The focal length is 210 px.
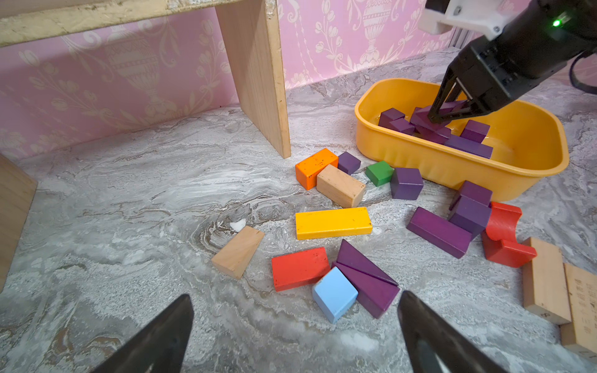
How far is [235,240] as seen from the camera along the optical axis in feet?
0.818

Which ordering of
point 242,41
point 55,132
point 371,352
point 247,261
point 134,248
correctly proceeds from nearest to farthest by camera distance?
1. point 371,352
2. point 247,261
3. point 134,248
4. point 242,41
5. point 55,132

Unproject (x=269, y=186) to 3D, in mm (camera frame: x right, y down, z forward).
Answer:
(-41, 4, 319)

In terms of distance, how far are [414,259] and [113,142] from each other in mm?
555

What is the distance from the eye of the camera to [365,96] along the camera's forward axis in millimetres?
344

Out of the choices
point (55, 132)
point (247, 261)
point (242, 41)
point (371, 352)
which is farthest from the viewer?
point (55, 132)

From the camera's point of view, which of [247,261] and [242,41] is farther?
[242,41]

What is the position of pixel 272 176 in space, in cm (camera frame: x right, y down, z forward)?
(-3.7, -1.0, 33.1)

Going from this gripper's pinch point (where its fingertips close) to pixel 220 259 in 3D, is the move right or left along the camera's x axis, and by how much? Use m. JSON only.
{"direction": "left", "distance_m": 0.080}

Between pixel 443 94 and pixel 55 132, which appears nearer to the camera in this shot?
pixel 443 94

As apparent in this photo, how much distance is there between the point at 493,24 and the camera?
0.206 meters

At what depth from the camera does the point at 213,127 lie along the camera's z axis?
0.434 meters

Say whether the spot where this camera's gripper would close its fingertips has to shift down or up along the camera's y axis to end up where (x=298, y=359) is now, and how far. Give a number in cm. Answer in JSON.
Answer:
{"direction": "down", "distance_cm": 9.5}

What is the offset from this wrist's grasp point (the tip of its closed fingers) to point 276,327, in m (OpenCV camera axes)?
(-0.019, 0.080, 0.106)

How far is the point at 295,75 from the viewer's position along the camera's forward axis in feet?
1.779

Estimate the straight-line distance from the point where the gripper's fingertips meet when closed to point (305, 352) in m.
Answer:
0.130

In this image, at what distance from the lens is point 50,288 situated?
0.783 ft

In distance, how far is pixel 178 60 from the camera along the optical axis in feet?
1.419

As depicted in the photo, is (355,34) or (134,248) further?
(355,34)

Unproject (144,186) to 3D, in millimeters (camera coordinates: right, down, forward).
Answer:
(-243, 5, 336)

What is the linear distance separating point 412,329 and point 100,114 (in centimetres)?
60.7

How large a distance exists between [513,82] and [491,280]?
0.184 meters

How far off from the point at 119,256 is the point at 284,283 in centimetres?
21.3

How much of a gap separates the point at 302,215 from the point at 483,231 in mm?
211

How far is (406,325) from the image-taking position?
0.089m

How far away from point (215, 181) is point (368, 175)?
23.7 centimetres

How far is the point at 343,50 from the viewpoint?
0.550 metres
